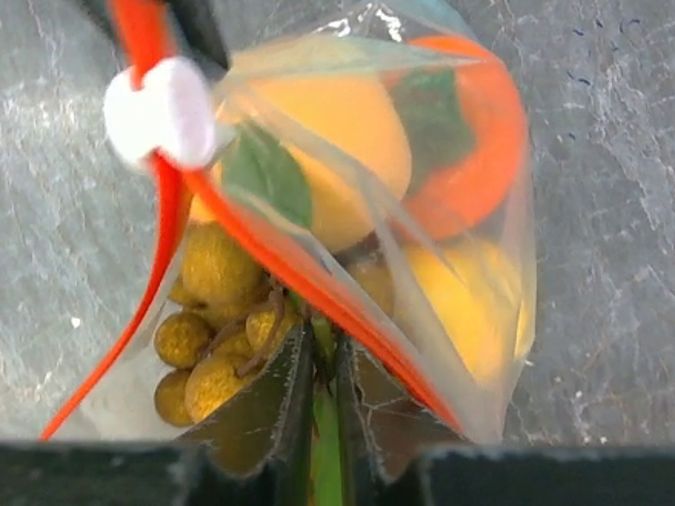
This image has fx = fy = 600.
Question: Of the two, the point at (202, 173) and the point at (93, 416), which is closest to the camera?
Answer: It looks like the point at (202, 173) is nearer.

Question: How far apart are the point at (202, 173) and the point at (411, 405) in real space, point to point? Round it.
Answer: I'd say 5 cm.

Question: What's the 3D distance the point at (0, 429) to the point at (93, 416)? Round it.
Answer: It comes to 5 cm.

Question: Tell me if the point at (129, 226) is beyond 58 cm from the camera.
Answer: no

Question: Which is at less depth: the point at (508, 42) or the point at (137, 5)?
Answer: It looks like the point at (137, 5) is nearer.

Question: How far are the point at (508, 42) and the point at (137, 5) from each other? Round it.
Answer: Looks like 29 cm.

